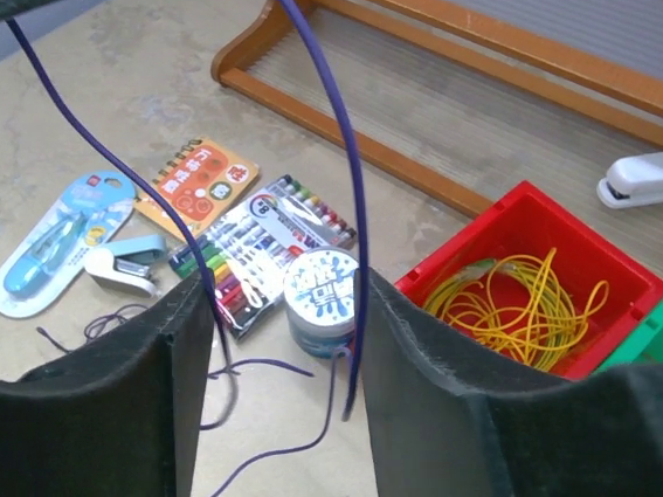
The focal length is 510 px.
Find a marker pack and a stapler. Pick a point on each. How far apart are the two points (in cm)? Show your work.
Marker pack: at (281, 225), depth: about 45.7 cm
Stapler: at (119, 262), depth: about 44.0 cm
Difference across the image: about 14.3 cm
Depth difference = 45.7 - 44.0 = 1.7 cm
Total distance = sqrt(difference across the image^2 + depth difference^2) = sqrt(14.3^2 + 1.7^2) = 14.4 cm
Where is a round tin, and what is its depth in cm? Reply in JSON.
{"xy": [318, 281], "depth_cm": 36.5}
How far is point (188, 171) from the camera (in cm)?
50.1
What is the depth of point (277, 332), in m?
0.42
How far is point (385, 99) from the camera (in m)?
0.55
